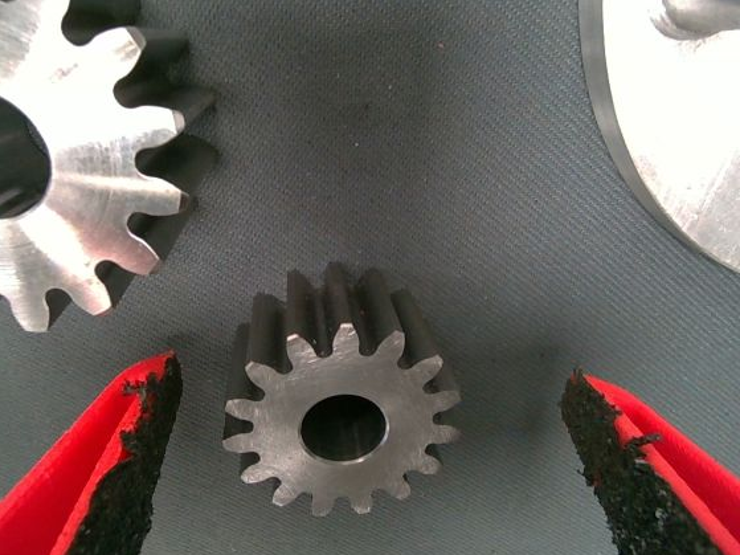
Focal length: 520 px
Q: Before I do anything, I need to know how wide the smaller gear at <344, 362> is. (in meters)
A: 0.040
